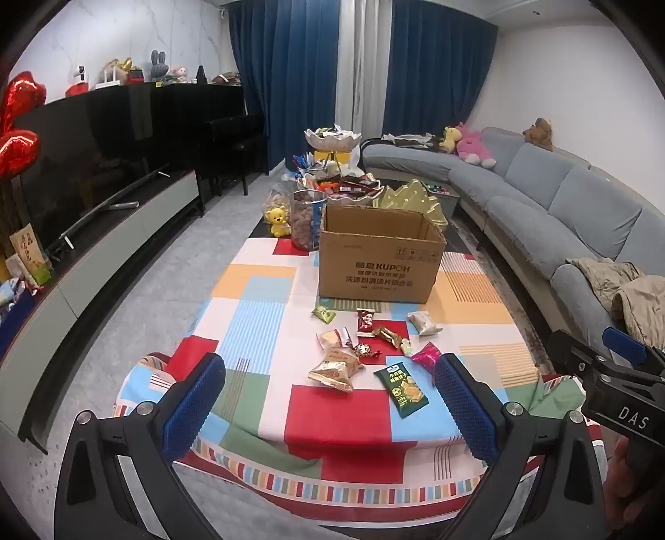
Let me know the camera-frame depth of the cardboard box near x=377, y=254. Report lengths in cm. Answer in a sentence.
The depth of the cardboard box near x=377, y=254 is 45.0 cm.

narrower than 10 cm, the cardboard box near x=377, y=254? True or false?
false

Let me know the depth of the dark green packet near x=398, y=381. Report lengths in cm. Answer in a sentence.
Looking through the camera, the dark green packet near x=398, y=381 is about 36.9 cm away.

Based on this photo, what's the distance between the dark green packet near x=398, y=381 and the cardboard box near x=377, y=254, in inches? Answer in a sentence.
The distance separating the dark green packet near x=398, y=381 and the cardboard box near x=377, y=254 is roughly 8.7 in.

